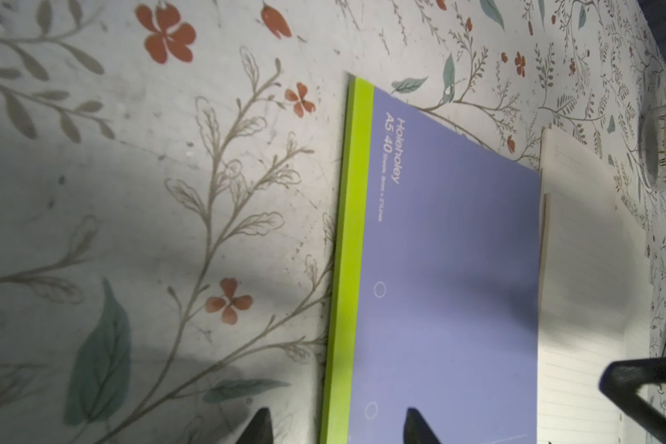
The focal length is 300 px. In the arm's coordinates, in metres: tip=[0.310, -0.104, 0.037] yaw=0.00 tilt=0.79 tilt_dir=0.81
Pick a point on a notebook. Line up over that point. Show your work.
Notebook: pixel (432, 338)
Where the gripper would land: (304, 400)
Gap right in the image: about 0.069 m
Gap up in the image: about 0.015 m
Image right, in the arm's axes = (cos(yaw), sin(yaw)) = (cos(0.00), sin(0.00)) = (1.000, 0.000)
Image up, in the arm's axes = (-sin(yaw), cos(yaw)) = (0.000, 1.000)
Move = gap right * image right + gap up * image up = 0.069 * (1.000, 0.000) + 0.015 * (0.000, 1.000) = (0.069, 0.015) m
Target = tip + move = (0.310, -0.104) + (0.069, 0.015) = (0.379, -0.089) m
Length of the move = sqrt(0.069^2 + 0.015^2) = 0.071 m
Lined up to begin with (within 0.02 m)? 0.071 >= 0.02, so no
